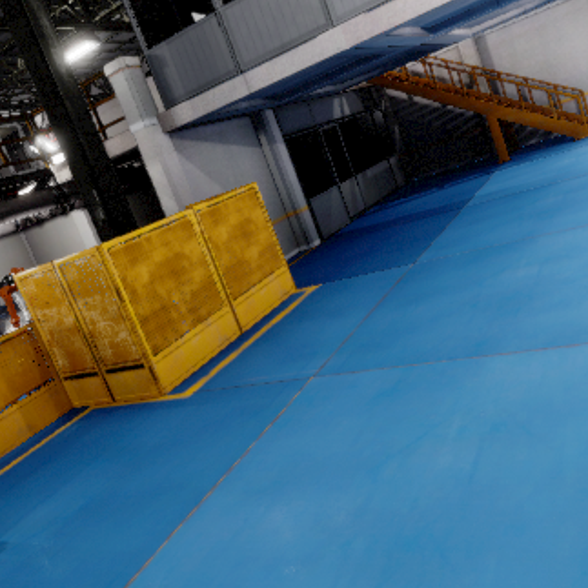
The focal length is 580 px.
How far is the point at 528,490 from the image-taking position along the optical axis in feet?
12.4

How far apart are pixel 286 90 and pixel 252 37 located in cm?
356

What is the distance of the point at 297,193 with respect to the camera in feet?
49.9

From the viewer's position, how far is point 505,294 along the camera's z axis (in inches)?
280

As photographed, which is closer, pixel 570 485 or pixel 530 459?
pixel 570 485

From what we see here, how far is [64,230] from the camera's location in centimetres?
1974

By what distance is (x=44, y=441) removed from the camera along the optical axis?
8277 mm

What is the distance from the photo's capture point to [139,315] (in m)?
8.14

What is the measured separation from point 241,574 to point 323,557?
586 millimetres

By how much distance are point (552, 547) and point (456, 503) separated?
72 centimetres

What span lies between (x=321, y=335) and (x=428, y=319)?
5.29 feet

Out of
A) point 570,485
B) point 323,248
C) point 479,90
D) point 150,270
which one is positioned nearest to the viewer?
point 570,485

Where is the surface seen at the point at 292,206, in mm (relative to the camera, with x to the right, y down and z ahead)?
(-44, -2359, 15230)

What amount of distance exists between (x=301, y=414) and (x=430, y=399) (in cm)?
139

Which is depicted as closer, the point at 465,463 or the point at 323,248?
the point at 465,463

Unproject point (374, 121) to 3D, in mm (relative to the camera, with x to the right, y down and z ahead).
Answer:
(2869, -6247, 20341)

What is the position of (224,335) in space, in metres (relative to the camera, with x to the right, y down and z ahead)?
(-1.11, 0.63, 9.51)

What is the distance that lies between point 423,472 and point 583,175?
9.75 meters

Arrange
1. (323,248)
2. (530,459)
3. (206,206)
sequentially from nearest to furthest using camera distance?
(530,459) → (206,206) → (323,248)

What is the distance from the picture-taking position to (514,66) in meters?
18.7

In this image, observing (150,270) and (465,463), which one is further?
(150,270)

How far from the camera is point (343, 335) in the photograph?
7859 millimetres

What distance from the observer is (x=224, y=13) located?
1018 centimetres
